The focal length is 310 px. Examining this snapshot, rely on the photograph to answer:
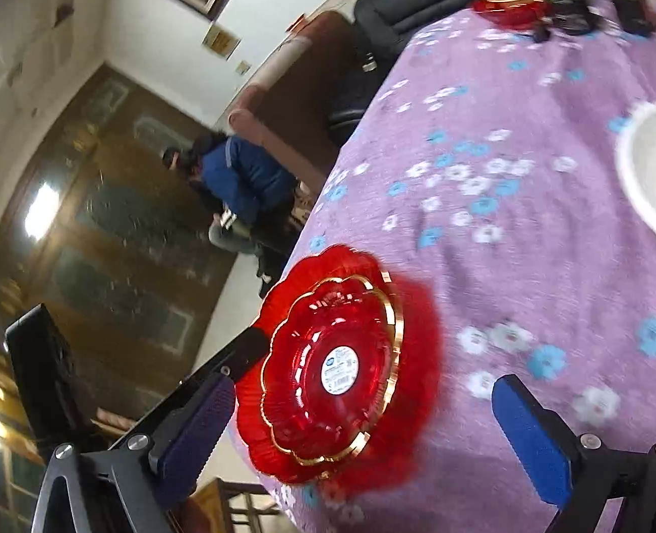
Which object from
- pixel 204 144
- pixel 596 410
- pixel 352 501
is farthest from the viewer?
pixel 204 144

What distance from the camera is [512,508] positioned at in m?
0.110

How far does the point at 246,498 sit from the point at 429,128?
4.081 ft

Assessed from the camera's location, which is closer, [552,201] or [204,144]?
[552,201]

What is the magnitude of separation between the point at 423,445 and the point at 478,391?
5.1cm

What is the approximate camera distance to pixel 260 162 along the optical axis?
1.529 m

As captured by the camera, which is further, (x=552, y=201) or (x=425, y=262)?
(x=425, y=262)

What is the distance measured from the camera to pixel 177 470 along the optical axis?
0.063 m

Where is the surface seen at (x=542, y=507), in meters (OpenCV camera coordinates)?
(0.112, 0.129, 0.098)

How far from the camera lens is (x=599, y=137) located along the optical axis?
16.2 cm

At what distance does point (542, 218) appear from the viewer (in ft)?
0.605

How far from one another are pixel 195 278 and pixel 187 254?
9.96 inches

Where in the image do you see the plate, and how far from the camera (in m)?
(334, 367), 0.264 m

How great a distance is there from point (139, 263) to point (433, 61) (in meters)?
2.964

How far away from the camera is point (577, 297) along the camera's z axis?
14.4 centimetres

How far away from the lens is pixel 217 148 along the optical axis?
1546 millimetres

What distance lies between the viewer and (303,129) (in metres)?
1.347

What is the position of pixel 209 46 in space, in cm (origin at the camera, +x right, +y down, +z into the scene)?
(-103.3, -182.6, 196.5)
